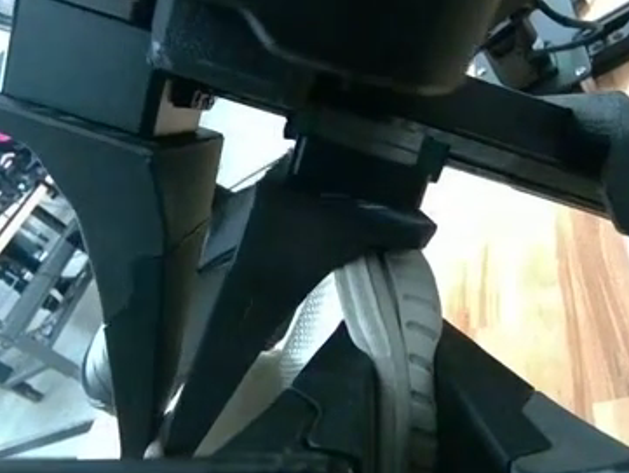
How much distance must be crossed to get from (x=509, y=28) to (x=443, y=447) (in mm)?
560

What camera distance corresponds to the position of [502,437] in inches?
2.46

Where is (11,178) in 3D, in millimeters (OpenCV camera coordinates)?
(-1979, -375, 3829)

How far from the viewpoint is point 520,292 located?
0.459 m

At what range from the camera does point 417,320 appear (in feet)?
0.321

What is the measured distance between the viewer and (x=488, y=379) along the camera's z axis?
0.076 m

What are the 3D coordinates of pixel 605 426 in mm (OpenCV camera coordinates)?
(184, 120, 341)

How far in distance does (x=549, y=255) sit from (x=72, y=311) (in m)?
3.704

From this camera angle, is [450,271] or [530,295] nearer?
[530,295]

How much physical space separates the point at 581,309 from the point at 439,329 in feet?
1.182

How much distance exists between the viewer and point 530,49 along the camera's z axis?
570 millimetres

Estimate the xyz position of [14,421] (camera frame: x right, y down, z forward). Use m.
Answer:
(-1.843, 1.142, 3.563)

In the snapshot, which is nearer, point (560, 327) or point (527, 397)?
point (527, 397)

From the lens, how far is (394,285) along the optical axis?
0.100 meters

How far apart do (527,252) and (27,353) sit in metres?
3.550

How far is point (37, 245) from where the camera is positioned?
143.12 inches

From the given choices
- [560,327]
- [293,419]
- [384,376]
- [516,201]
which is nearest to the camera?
[293,419]

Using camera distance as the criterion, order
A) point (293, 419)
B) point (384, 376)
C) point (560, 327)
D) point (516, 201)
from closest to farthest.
point (293, 419) → point (384, 376) → point (560, 327) → point (516, 201)

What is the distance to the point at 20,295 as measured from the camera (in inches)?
135.93

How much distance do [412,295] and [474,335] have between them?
39.0 centimetres

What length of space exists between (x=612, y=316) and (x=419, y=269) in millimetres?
346

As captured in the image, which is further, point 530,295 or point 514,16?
point 514,16

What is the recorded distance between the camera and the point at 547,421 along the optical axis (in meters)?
0.064
